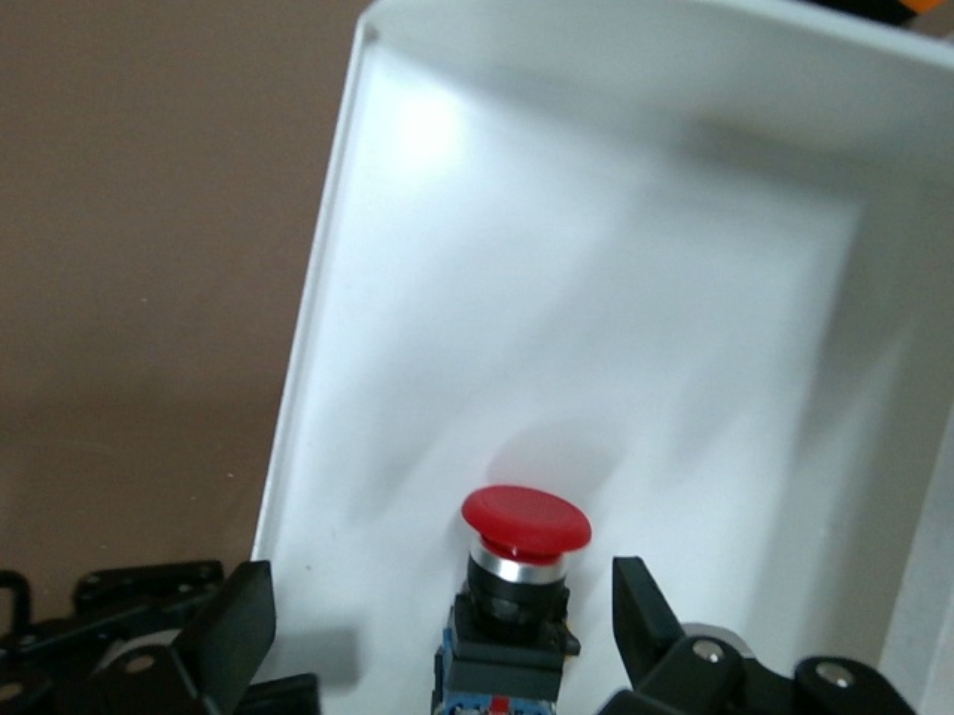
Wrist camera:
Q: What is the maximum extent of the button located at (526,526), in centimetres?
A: 5.4
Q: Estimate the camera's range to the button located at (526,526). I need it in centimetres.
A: 23.0
